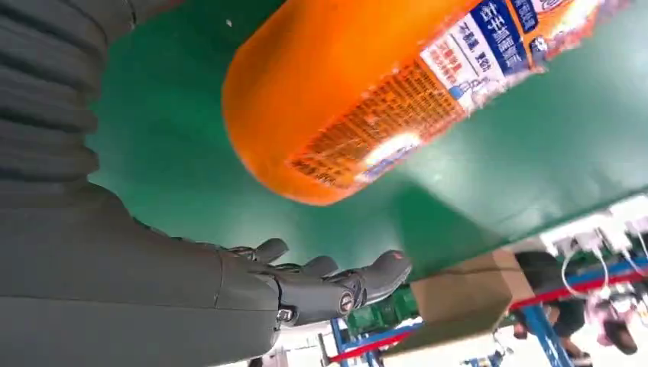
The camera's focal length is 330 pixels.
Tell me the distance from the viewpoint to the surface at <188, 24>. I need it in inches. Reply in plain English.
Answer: The depth of the surface at <188, 24> is 5.6 inches.
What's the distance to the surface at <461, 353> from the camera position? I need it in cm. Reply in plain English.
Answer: The range from the camera to the surface at <461, 353> is 49.1 centimetres.
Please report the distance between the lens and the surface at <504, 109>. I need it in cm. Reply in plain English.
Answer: The surface at <504, 109> is at a depth of 26.0 centimetres.
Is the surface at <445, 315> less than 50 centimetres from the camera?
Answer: no
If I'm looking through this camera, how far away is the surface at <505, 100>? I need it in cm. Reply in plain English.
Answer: The surface at <505, 100> sits 25.0 centimetres from the camera.
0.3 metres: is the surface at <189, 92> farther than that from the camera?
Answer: no
